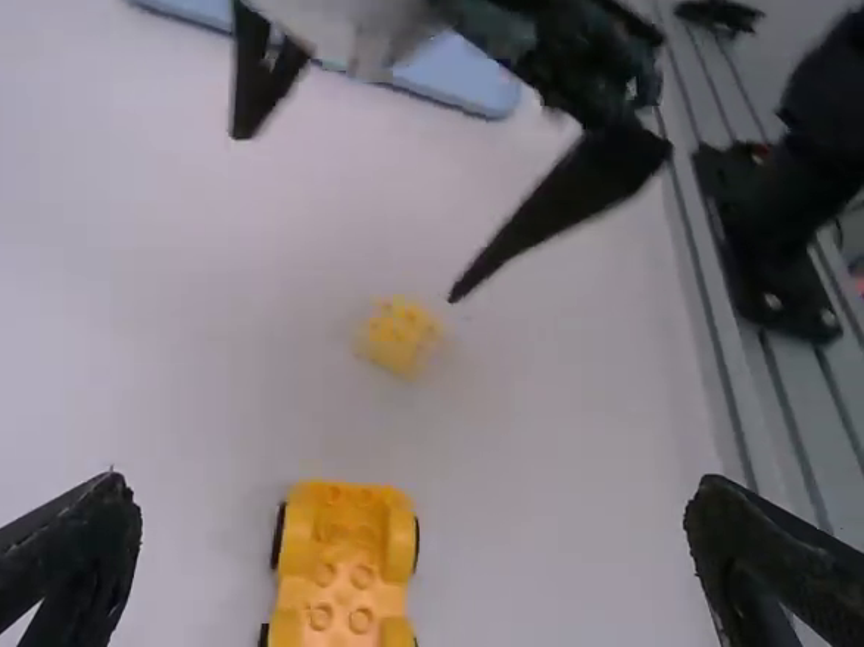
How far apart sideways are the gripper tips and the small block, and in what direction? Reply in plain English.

Close to 3 mm left.

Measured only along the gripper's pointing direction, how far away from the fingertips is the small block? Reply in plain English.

Still 208 mm.

